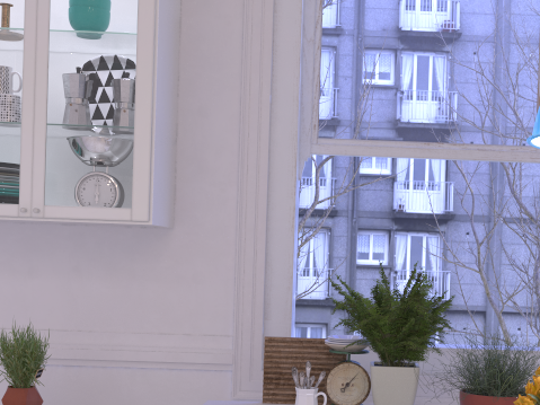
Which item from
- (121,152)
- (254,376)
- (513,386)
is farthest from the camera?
(254,376)

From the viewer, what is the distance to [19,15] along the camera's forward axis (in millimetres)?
3606

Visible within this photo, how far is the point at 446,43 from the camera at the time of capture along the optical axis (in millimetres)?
4005

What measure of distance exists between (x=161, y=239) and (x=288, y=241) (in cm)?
48

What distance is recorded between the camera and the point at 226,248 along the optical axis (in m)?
3.89

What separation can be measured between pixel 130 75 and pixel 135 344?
1038mm

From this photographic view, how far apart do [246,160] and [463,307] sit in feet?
11.9

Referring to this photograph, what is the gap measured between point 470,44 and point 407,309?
4.23 ft

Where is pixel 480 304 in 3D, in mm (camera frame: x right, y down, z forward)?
(1515, 728, 7069)

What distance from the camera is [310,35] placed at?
4041 millimetres

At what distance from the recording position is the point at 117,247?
12.9 feet

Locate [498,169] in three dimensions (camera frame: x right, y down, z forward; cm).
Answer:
(165, -24, 711)

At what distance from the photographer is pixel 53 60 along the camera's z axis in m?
3.59

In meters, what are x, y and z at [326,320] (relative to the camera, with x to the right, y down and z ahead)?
(0.40, 0.85, 7.17)

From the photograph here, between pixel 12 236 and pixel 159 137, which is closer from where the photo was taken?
pixel 159 137

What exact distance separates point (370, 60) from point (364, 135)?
30 centimetres

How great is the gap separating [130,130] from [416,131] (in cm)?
115

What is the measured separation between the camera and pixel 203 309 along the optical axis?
3.89 metres

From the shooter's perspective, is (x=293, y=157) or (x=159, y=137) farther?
(x=293, y=157)

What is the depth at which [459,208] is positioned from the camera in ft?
23.4

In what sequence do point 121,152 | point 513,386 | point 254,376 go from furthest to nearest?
point 254,376
point 121,152
point 513,386

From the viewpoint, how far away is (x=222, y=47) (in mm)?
3938
